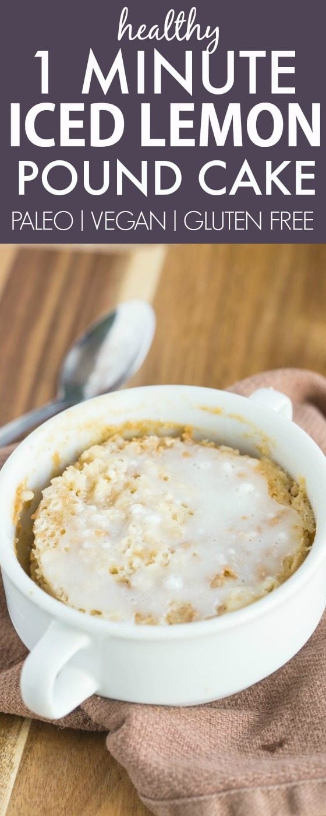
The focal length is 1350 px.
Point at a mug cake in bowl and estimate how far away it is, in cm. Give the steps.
Pixel: (168, 528)
Opposite edges: (36, 538), (312, 519)
Apparent size = √((312 - 36)² + (538 - 519)²) = 277 px
Real size ≈ 9.4 cm
Distance from the camera = focal length × real size / apparent size = 1350 × 9.4 / 277 = 45.8 cm
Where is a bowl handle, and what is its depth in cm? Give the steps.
Pixel: (56, 673)
Opposite edges: (48, 719), (64, 625)
Apparent size = √((64 - 48)² + (719 - 625)²) = 95 px
Real size ≈ 2.9 cm
Distance from the camera = focal length × real size / apparent size = 1350 × 2.9 / 95 = 41.2 cm
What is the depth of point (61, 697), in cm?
41.4
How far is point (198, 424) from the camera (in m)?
0.50
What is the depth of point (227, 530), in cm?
45.5
